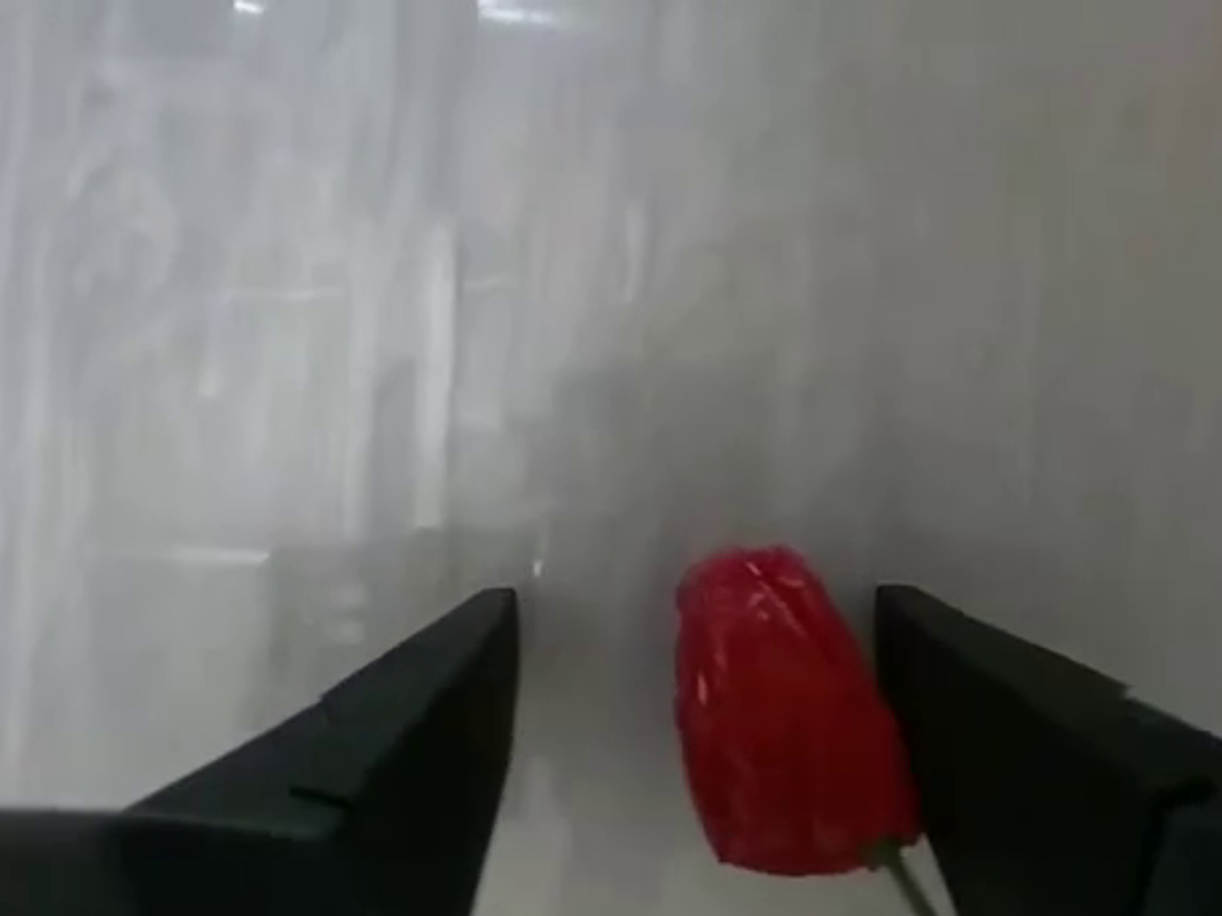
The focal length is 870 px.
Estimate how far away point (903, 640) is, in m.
0.098
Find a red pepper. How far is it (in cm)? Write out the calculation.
Pixel: (790, 740)
Opposite edges: (692, 784), (898, 732)
Size in pixels = sqrt((898 - 692)**2 + (784 - 732)**2) = 212 px
Physical size ~ 2.2 cm
Distance from the camera = focal length * physical size / size in pixels = 870 * 2.2 / 212 = 9.0 cm
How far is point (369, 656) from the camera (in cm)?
10.7
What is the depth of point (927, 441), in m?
0.104
